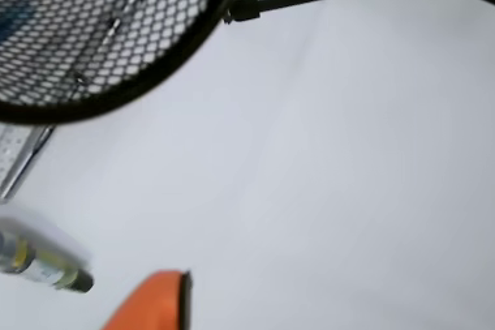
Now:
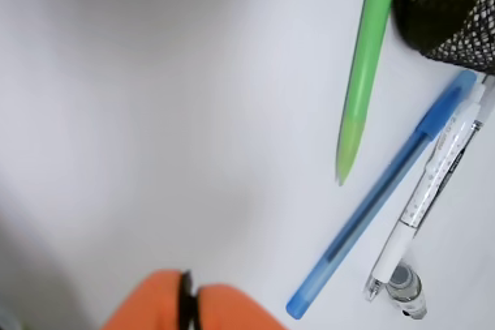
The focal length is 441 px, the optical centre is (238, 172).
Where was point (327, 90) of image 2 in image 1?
out of view
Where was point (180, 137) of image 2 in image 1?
out of view
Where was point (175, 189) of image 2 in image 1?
out of view
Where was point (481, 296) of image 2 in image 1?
[210, 270]
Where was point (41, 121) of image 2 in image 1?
out of view
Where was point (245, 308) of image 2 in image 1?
out of view
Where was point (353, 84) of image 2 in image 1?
out of view
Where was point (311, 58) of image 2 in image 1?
out of view
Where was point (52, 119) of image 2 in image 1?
out of view
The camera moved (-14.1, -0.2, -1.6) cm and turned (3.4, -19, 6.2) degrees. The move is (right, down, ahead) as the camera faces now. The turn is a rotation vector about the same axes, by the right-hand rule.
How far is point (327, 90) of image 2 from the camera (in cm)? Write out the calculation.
In image 1: out of view, so can't triangulate
Depth ≈ 14.7 cm
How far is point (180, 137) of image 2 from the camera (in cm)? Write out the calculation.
In image 1: out of view, so can't triangulate
Depth ≈ 11.0 cm
